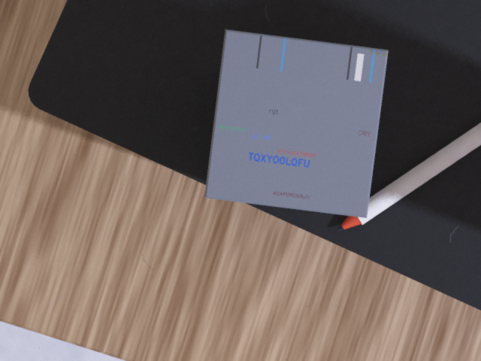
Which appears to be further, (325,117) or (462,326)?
(462,326)

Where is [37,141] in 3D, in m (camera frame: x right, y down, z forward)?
(-0.125, -0.024, 0.643)

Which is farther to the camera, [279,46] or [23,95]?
[23,95]

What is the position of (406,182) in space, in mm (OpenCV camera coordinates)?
(101, 1, 633)

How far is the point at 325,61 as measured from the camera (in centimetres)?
44.3

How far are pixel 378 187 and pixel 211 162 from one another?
22.3cm

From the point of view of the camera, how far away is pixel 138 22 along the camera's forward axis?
64.0 centimetres

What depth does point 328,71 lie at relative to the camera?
17.45 inches

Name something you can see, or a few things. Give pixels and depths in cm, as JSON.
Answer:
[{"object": "box", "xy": [296, 123], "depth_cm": 44.4}]

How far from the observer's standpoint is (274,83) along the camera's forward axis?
1.454 feet

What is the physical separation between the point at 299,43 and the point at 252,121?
0.038 meters

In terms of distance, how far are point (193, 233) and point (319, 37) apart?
5.66 inches

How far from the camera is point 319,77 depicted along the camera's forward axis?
443mm

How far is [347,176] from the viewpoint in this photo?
445 mm

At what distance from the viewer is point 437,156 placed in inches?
24.98

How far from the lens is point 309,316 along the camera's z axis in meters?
0.647

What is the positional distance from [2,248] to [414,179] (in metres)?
0.256
